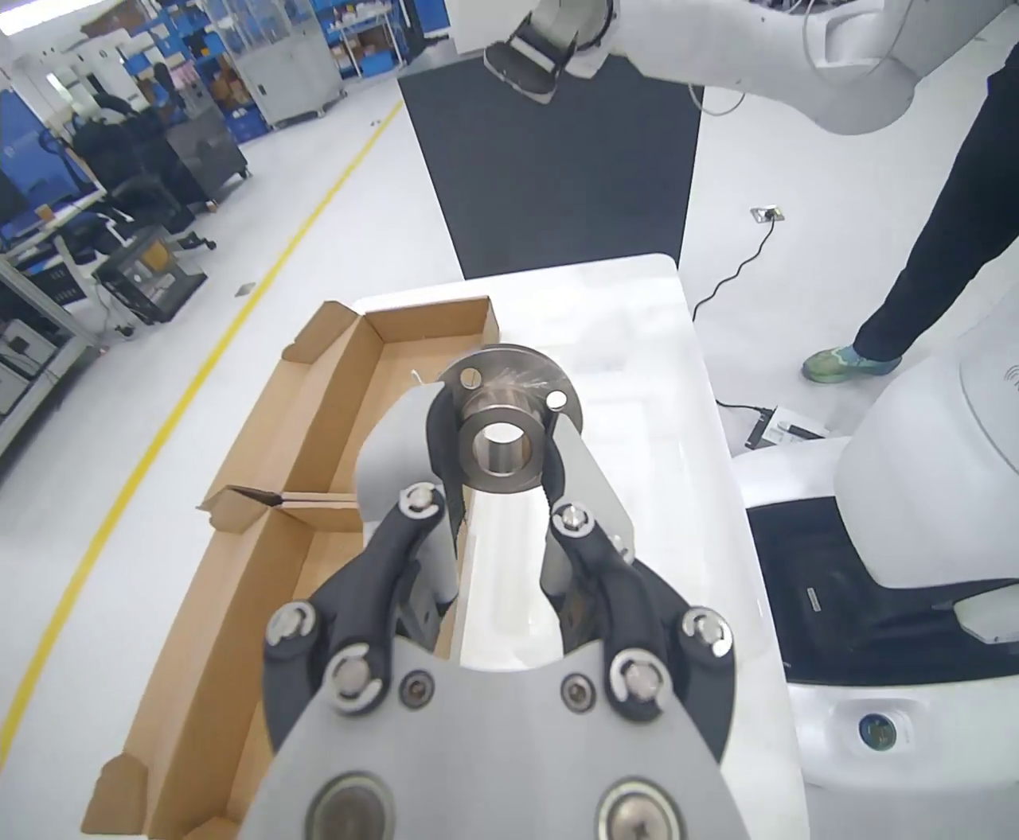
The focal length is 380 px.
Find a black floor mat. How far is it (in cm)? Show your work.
Location: (549, 144)
Opposite edges: (428, 171), (695, 153)
Size in the image = √((695 - 428)² + (171 - 153)²) = 268 px
Physical size ≈ 72.8 cm
Depth = focal length · physical size / size in the image = 380 · 72.8 / 268 = 103.2 cm
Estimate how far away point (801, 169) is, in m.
1.858
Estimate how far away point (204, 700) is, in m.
0.338
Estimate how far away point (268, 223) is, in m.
2.845
